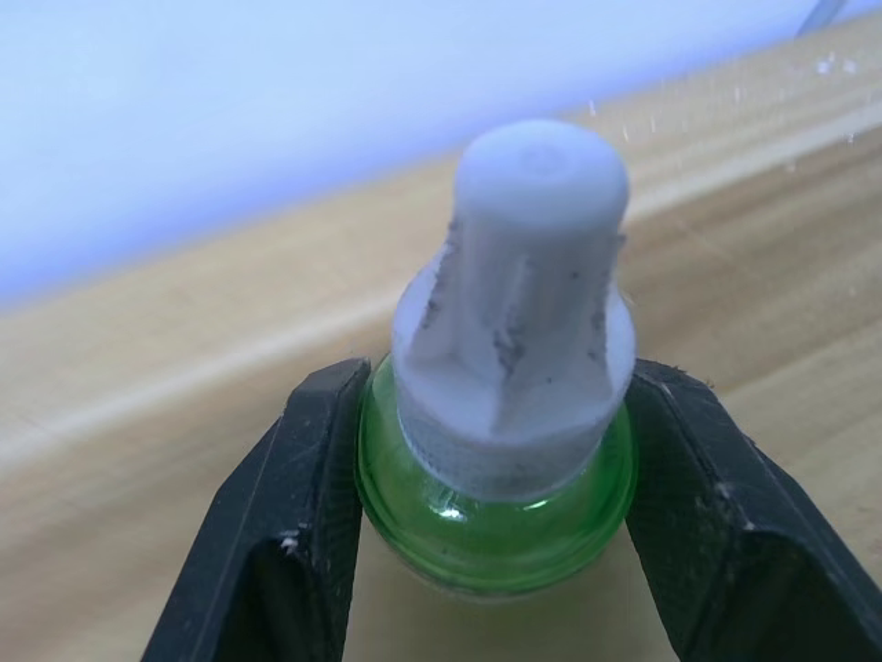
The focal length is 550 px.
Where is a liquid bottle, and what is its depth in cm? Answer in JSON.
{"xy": [503, 457], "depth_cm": 5.9}
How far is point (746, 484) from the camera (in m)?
0.06
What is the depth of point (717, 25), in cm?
20.4
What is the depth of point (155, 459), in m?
0.13
